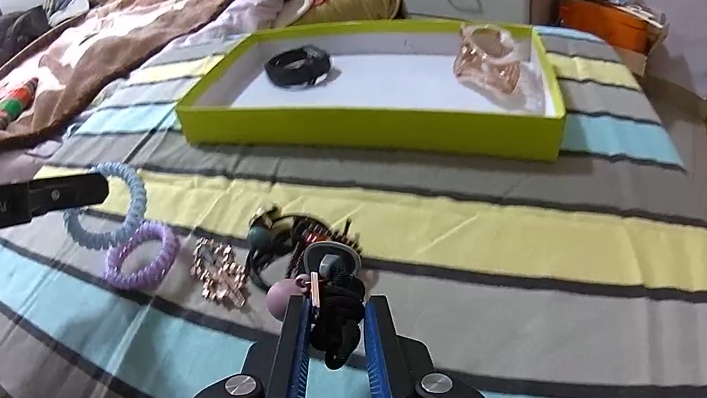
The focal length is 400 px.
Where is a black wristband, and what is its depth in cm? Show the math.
Pixel: (288, 70)
Edge pixels: (267, 76), (330, 60)
Size in the image = sqrt((330 - 267)^2 + (76 - 60)^2) = 65 px
Real size ≈ 5.7 cm
Depth = focal length * real size / size in the image = 400 * 5.7 / 65 = 35.1 cm
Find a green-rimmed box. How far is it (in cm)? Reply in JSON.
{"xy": [391, 90], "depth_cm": 30.1}
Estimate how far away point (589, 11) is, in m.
0.86
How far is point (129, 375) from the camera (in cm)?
17.0
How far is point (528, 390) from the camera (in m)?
0.14
